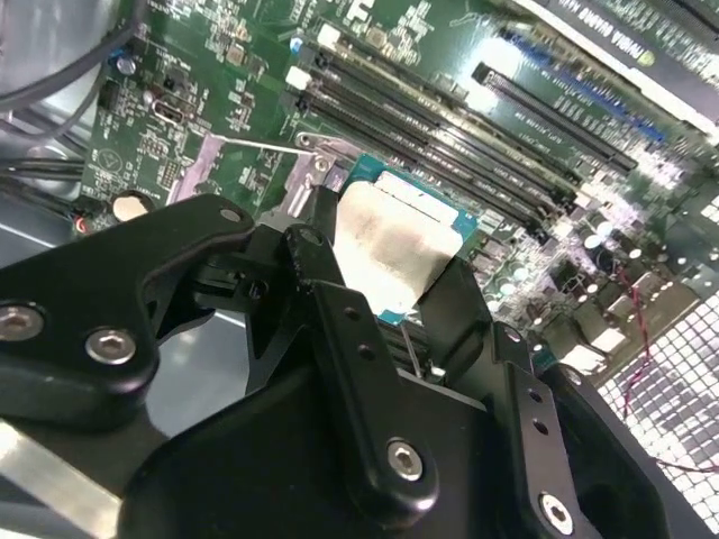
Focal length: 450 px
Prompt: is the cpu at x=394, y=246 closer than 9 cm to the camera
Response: no

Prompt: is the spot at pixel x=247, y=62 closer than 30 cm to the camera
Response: yes

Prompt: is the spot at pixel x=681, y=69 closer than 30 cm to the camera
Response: yes

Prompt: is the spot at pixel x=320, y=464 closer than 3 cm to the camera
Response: no

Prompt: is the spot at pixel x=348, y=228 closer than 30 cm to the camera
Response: yes

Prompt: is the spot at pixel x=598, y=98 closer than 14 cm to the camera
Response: no

